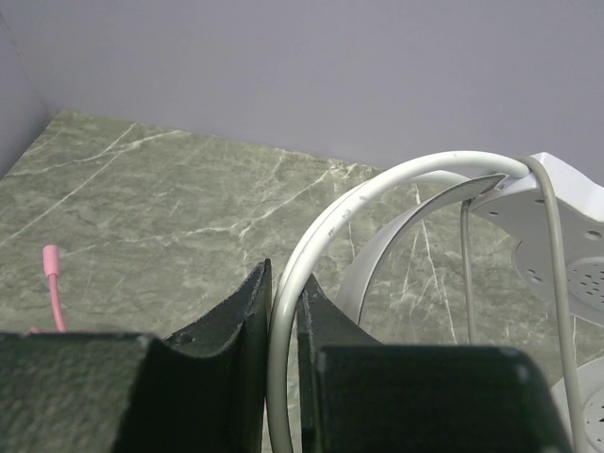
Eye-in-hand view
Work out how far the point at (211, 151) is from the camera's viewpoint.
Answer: 20.9 inches
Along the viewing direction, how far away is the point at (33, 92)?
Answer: 20.6 inches
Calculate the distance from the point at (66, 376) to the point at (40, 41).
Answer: 23.6 inches
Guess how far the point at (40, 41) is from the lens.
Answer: 18.6 inches
